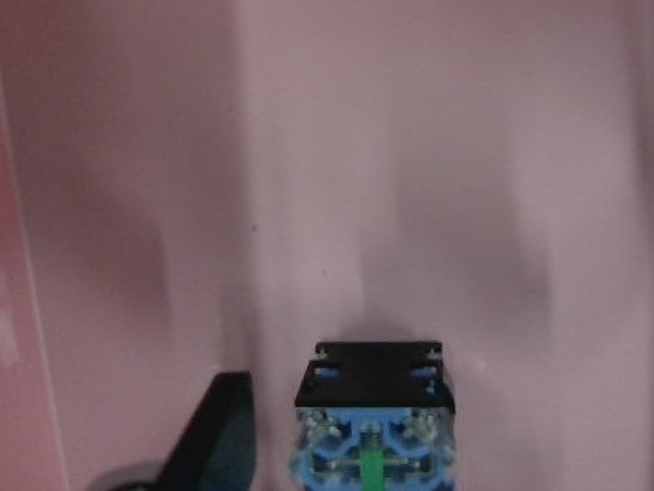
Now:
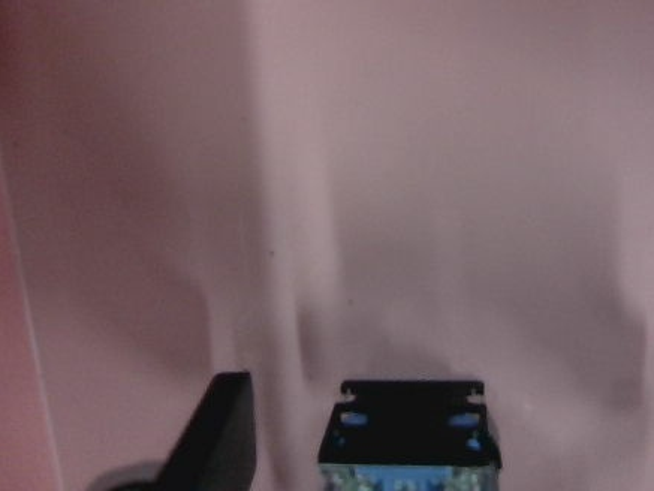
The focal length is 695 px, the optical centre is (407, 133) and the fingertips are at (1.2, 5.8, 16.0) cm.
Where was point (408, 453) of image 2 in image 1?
[374, 399]
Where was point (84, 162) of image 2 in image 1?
[86, 147]
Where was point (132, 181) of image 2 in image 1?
[129, 165]
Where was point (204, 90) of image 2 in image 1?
[195, 84]
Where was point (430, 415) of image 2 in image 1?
[394, 368]
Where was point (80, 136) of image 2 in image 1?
[82, 124]
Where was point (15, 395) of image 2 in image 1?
[20, 359]
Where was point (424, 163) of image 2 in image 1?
[387, 149]
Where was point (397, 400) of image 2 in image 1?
[365, 357]
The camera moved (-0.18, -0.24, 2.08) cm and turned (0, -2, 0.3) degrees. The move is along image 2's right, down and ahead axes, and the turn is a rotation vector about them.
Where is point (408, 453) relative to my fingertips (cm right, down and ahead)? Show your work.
Match in image 1: (374, 399)
Lens distortion: small
Without the rotation = (374, 399) rotated by (0, 2, -0.3) degrees = (400, 399)
Shift in y = 399 − 453 = -54 px
Pixels from centre = 399 − 133 = 266 px
Depth = (focal length × move down − pixels from centre × move ahead) ÷ shift = (695 × (-0.24) − 266 × 2.08) ÷ (-54) = (-166.8 − 553.28) ÷ (-54) = -720.08 ÷ (-54) = 13.3 cm
Right of the camera = (x − centre x) × depth ÷ focal length = (408 − 407) × 13.3 ÷ 695 = 0.0 cm
Down from the camera = (y − centre y) × depth ÷ focal length = (453 − 133) × 13.3 ÷ 695 = 6.1 cm
From the fingertips = (right, down, depth) − fingertips = (0.0, 6.1, 13.3) − (1.2, 5.8, 16.0) = (-1.2, 0.3, -2.7) cm
Is that point where the fingertips would close? maybe
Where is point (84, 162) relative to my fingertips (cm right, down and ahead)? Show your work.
Match in image 1: (86, 147)
Lens distortion: small
Without the rotation = (86, 147) rotated by (0, 2, -0.3) degrees = (115, 148)
Shift in x = 115 − 84 = 31 px
Pixels from centre = 115 − 407 = -292 px
Depth = (focal length × move right − pixels from centre × move ahead) ÷ shift = (695 × (-0.18) − (-292) × 2.08) ÷ 31 = (-125.1 − (-607.36)) ÷ 31 = 482.26 ÷ 31 = 15.6 cm
Right of the camera = (x − centre x) × depth ÷ focal length = (84 − 407) × 15.6 ÷ 695 = -7.3 cm
Down from the camera = (y − centre y) × depth ÷ focal length = (162 − 133) × 15.6 ÷ 695 = 0.7 cm
From the fingertips = (right, down, depth) − fingertips = (-7.3, 0.7, 15.6) − (1.2, 5.8, 16.0) = (-8.5, -5.1, -0.4) cm
Is that point where the fingertips would close? no
